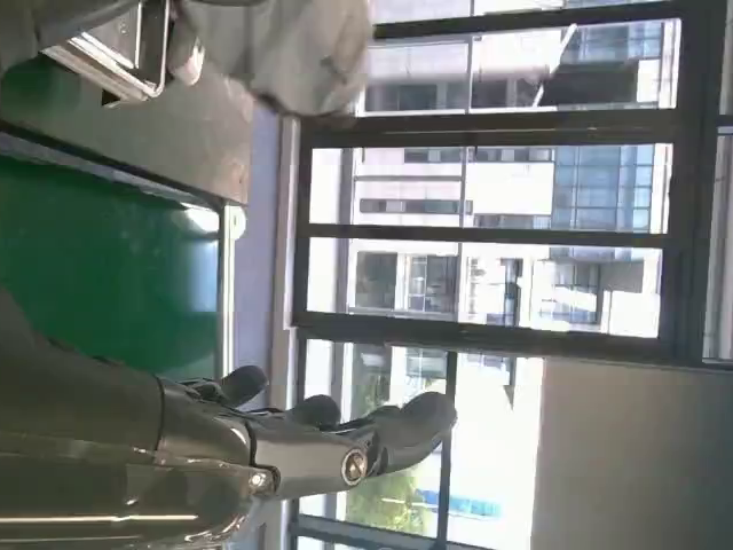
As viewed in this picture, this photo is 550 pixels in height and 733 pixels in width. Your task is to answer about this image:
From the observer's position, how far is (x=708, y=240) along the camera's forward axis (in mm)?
2489

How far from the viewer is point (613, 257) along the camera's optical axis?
2608 mm

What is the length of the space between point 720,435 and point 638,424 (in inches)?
13.12

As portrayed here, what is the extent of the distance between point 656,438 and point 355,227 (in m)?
1.837

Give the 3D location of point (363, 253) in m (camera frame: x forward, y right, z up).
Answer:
(2.879, -0.025, 0.122)

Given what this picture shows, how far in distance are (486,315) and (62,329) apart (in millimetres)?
2437

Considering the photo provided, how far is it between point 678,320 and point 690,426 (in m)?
0.502

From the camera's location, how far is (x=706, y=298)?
248.3 cm

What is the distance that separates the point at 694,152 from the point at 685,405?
47.35 inches

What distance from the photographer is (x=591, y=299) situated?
2627mm

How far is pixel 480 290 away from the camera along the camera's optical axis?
2748mm

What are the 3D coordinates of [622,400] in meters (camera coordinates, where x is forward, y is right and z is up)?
(2.528, 1.245, -0.616)

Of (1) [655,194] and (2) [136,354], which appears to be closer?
(2) [136,354]

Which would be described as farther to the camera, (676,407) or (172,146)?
(676,407)

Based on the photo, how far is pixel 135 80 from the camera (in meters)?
0.380

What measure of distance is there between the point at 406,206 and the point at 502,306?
754 millimetres

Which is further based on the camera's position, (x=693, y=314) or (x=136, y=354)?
(x=693, y=314)

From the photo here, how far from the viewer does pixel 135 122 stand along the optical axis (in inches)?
19.74

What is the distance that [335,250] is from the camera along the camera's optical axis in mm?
2909

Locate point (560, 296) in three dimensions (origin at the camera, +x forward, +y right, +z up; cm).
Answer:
(266.0, 99.6, -11.0)

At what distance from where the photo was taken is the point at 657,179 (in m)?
2.574
